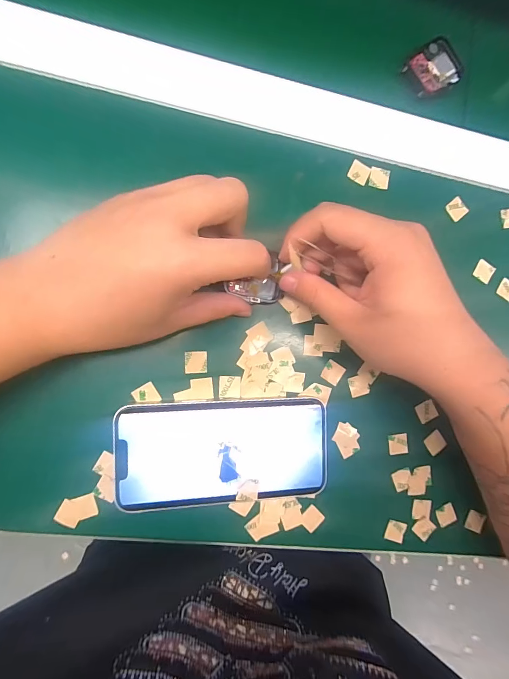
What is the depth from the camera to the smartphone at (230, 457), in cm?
24.0
